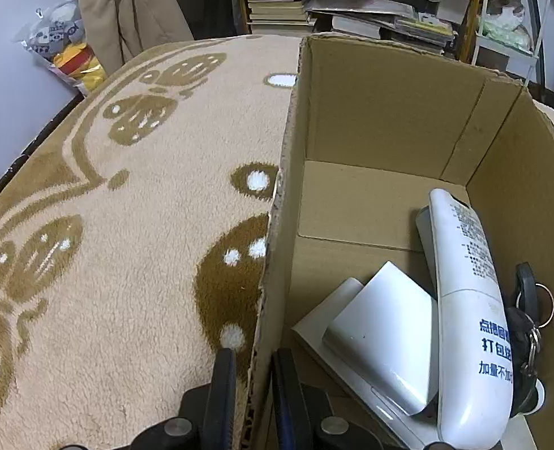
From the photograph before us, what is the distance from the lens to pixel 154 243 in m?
0.244

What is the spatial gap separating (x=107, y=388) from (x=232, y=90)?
1.009 ft

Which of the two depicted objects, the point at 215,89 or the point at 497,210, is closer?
the point at 497,210

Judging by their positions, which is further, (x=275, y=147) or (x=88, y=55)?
(x=88, y=55)

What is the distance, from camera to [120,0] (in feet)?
2.616

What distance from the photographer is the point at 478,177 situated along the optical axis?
235 millimetres

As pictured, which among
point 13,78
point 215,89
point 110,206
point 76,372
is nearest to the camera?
point 76,372

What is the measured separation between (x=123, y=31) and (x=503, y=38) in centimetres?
110.1

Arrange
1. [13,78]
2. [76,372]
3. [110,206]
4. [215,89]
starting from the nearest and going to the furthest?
[76,372]
[110,206]
[215,89]
[13,78]

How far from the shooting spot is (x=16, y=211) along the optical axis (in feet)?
0.962

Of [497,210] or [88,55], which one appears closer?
[497,210]

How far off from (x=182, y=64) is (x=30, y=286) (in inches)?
13.27

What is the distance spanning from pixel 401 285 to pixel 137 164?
24.8 cm

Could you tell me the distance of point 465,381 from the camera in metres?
0.115

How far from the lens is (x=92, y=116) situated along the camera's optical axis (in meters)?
0.380

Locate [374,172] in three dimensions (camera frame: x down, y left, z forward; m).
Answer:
(-0.041, -0.075, 0.260)

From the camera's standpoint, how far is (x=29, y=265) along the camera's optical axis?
0.811ft

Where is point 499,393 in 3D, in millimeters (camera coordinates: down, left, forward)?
(65, -94, 111)

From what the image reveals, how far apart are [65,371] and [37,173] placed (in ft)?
0.813

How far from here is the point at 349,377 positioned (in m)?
0.163

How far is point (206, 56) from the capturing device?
42.9cm

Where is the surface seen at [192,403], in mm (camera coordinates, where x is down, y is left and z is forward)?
(51, 24, 89)

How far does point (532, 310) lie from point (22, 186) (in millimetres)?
457
